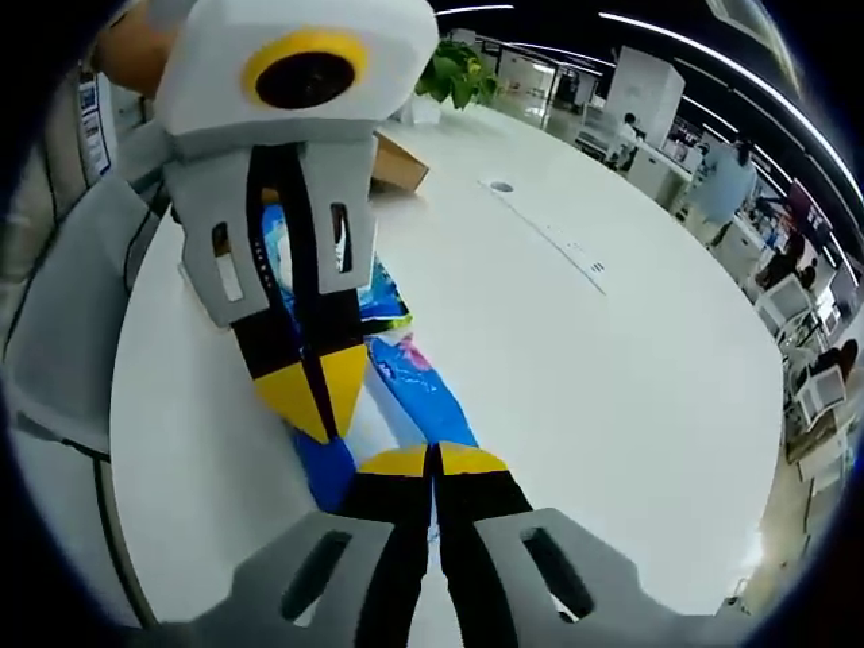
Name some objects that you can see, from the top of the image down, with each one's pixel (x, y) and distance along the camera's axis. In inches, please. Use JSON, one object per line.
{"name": "white chair", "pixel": [597, 135], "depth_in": 85.3}
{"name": "brown cardboard box", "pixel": [393, 165], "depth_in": 12.1}

